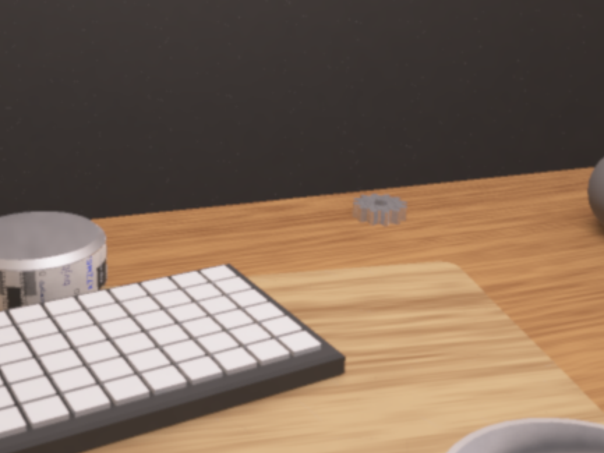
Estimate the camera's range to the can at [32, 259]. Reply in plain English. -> Seen from the camera, the can at [32, 259] lies at a depth of 52.0 centimetres.
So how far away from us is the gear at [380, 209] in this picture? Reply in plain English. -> Along the camera's viewing axis, the gear at [380, 209] is 68.4 centimetres out.
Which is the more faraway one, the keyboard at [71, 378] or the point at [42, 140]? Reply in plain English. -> Between the keyboard at [71, 378] and the point at [42, 140], the one lying at greater depth is the point at [42, 140].
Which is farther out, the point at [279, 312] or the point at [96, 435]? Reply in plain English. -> Between the point at [279, 312] and the point at [96, 435], the one lying at greater depth is the point at [279, 312].
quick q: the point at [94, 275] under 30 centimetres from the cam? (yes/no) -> no
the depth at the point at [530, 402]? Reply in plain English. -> The point at [530, 402] appears at a camera distance of 46.5 centimetres.
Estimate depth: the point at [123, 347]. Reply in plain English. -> The estimated depth of the point at [123, 347] from the camera is 46.7 centimetres.
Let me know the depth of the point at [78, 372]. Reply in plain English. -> The point at [78, 372] appears at a camera distance of 44.4 centimetres.
